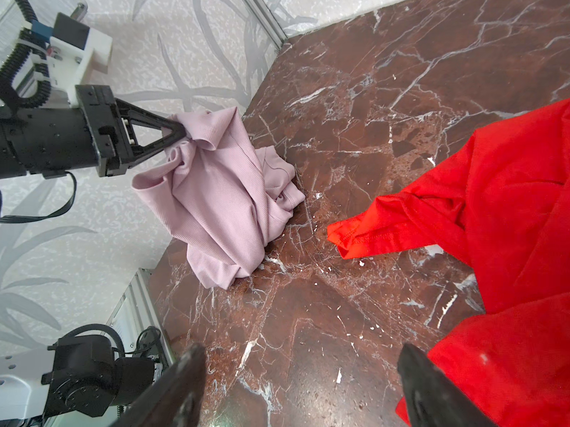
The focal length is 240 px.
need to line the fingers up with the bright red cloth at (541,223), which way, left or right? Right, judging by the image.
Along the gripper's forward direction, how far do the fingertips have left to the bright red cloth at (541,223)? 0.100 m along the approach axis.
